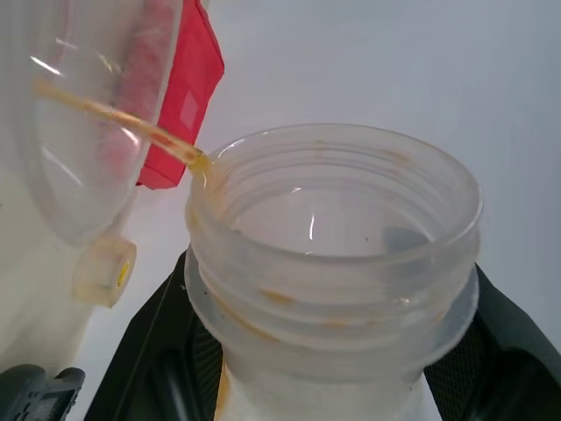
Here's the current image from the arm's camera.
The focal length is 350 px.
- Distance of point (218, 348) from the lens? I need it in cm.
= 6.9
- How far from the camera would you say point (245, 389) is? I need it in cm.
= 7.5
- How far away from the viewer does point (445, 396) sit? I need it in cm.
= 7.1
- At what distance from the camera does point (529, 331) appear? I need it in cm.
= 6.2
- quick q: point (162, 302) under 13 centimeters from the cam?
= Yes.
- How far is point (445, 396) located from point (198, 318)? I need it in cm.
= 5.3
